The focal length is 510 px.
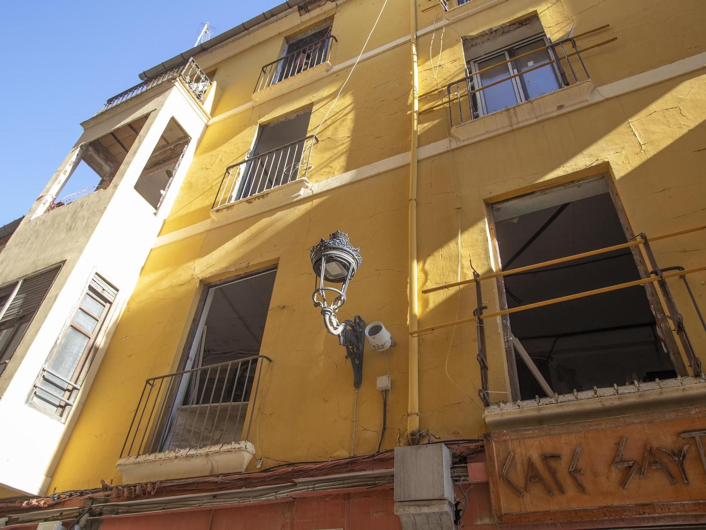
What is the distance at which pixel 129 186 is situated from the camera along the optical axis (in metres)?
8.20

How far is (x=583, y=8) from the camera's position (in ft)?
23.4

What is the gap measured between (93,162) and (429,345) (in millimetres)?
8653

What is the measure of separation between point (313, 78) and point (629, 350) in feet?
25.4

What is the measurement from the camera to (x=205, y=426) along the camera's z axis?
562cm

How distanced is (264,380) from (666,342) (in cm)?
390

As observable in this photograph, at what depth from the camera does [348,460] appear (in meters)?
4.35

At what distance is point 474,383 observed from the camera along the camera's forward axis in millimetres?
4461

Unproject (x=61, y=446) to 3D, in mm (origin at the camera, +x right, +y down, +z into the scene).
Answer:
(-3524, 2195, 6227)

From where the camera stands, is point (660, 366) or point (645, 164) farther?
point (660, 366)

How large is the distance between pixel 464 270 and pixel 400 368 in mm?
1213

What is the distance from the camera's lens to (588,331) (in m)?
9.60

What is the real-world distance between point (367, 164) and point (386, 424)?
3.77 meters

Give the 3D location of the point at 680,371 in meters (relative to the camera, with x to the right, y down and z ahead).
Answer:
(2.52, 0.82, 3.90)

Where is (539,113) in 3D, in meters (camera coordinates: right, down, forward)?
(2.25, -1.83, 6.11)

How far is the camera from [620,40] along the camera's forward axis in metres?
6.41

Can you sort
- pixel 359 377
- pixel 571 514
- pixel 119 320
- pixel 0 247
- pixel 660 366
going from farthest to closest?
pixel 0 247
pixel 660 366
pixel 119 320
pixel 359 377
pixel 571 514

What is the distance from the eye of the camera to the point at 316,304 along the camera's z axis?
13.8 feet

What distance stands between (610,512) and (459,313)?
215 cm

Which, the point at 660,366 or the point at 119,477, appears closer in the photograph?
the point at 119,477

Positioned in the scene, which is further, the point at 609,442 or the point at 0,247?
the point at 0,247

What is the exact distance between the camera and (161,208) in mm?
8857

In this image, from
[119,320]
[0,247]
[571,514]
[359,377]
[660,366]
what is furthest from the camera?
[0,247]
